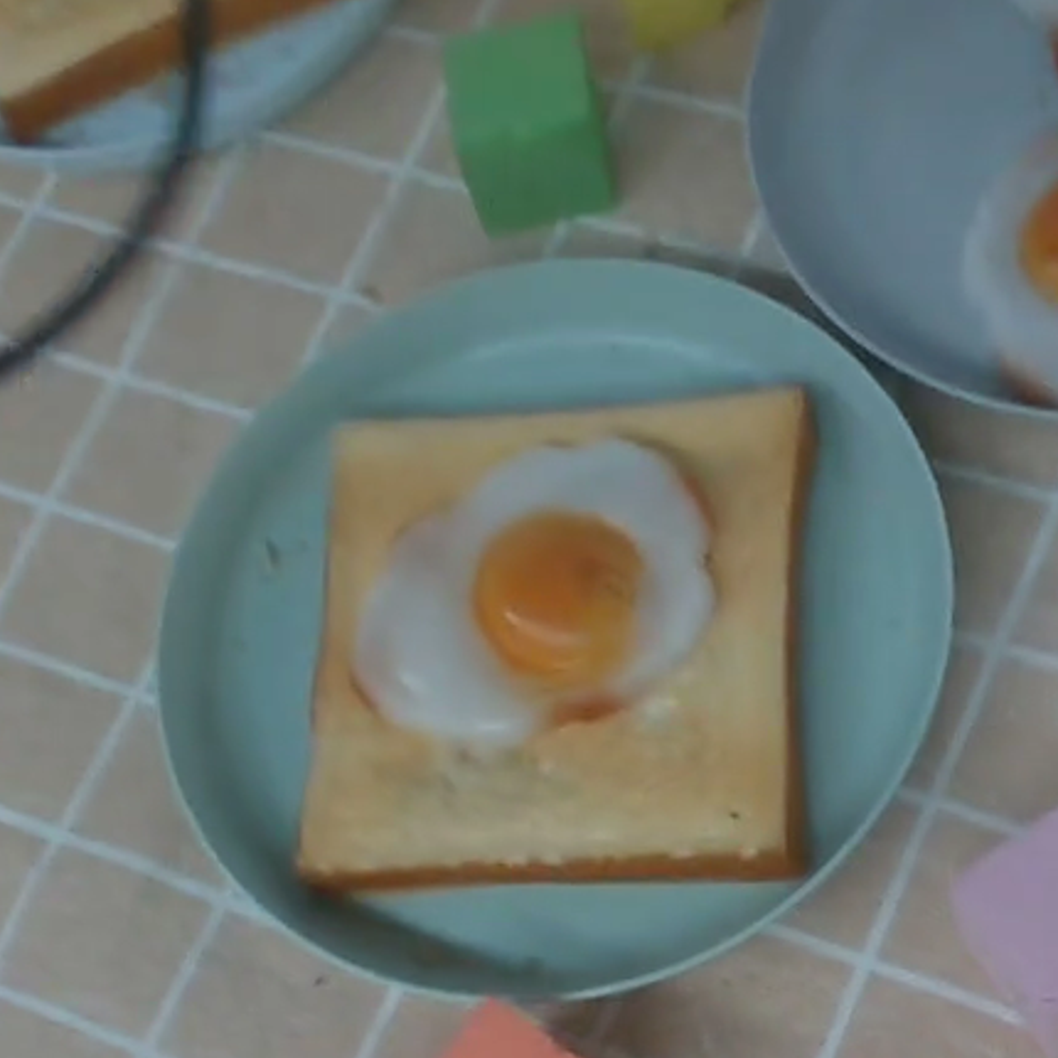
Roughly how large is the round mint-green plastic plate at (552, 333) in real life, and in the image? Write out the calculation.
Actual span: about 18.6 cm
Opposite edges: (161, 629), (948, 629)
Apparent span = 948 - 161 = 787 px
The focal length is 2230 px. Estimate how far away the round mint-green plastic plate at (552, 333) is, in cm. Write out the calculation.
Distance from the camera = focal length * actual span / apparent span = 2230 * 18.6 / 787 = 52.7 cm
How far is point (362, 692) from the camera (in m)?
0.514
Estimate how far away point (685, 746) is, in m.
0.490
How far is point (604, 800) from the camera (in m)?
0.490
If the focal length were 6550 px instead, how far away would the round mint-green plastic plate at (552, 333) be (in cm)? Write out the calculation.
Distance from the camera = focal length * actual span / apparent span = 6550 * 18.6 / 787 = 154.8 cm
